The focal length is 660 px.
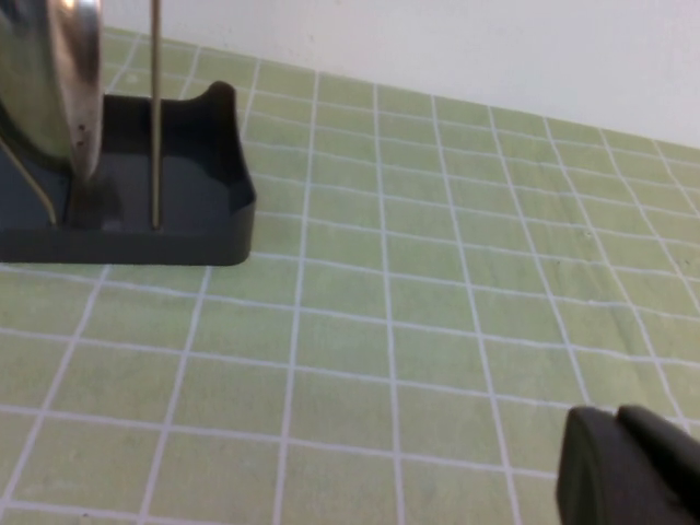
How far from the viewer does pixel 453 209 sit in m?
0.443

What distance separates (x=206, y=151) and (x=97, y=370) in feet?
0.607

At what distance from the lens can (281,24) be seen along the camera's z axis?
20.60 inches

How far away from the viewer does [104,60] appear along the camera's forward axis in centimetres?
48.7

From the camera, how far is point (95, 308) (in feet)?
1.029

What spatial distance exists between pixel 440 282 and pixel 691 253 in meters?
0.203

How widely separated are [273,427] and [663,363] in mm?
225

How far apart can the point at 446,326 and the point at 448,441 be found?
7.4 centimetres

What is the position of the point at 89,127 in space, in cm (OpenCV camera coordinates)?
(-12.0, -6.9, 31.0)

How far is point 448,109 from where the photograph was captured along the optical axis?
1.800 ft

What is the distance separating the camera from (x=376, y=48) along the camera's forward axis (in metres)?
0.535

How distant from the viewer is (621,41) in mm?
529

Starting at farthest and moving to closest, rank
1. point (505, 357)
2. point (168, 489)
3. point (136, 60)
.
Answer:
point (136, 60) > point (505, 357) > point (168, 489)

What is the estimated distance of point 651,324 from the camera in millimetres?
396

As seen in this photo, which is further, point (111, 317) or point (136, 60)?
point (136, 60)

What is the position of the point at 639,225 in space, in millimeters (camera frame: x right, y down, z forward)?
(208, -36, 477)

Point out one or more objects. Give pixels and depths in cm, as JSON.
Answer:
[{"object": "rack", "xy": [165, 230], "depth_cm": 33.3}]

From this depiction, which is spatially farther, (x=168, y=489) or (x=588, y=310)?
(x=588, y=310)
